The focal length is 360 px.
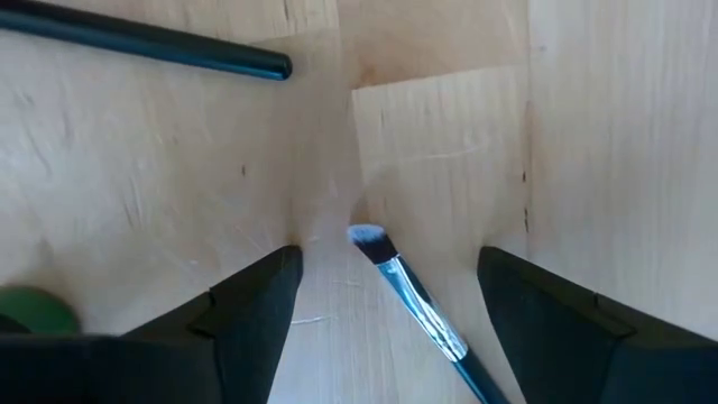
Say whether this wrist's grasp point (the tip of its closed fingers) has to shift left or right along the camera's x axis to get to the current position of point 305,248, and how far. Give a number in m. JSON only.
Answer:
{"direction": "left", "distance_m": 0.026}

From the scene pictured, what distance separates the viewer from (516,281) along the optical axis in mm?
85

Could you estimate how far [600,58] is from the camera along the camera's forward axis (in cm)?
9.3

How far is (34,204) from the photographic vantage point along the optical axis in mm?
101

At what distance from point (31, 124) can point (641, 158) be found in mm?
165

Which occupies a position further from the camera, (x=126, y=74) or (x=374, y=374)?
(x=374, y=374)

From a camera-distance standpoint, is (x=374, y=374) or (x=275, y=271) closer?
(x=275, y=271)

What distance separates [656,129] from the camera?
9.8cm

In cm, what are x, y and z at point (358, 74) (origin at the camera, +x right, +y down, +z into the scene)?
(0.0, -3.2, 9.3)

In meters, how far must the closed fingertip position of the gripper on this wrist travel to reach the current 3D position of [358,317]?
0.021

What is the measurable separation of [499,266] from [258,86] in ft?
0.251

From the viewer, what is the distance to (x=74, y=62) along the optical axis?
0.090 meters

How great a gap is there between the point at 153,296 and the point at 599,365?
114mm

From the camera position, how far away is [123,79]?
92mm

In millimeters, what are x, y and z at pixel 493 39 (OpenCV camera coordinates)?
(34, -40, 91)

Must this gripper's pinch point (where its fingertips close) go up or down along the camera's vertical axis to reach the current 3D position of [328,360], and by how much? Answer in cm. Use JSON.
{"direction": "down", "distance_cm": 3.4}

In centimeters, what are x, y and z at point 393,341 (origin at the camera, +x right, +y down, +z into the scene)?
(1.1, 4.6, 11.7)

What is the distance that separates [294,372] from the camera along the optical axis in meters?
0.119

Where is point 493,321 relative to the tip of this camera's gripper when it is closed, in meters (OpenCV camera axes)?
(0.026, 0.014, -0.012)

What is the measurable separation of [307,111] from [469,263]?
64 millimetres

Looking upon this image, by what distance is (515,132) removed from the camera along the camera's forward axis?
0.098 m

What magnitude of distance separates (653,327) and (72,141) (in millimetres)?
137

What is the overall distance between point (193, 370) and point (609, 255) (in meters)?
0.115

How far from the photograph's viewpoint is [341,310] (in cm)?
11.3
